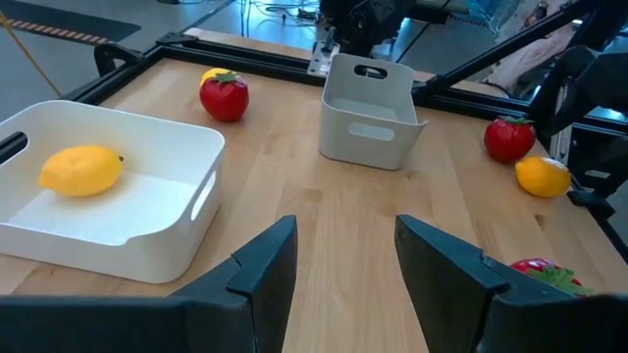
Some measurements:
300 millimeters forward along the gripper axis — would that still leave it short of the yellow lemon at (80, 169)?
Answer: No.
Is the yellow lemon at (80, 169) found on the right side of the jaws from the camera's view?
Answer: No.
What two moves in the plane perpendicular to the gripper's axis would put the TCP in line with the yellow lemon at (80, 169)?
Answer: 241 millimeters left, 40 millimeters down.
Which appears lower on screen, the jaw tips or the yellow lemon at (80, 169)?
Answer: The jaw tips.
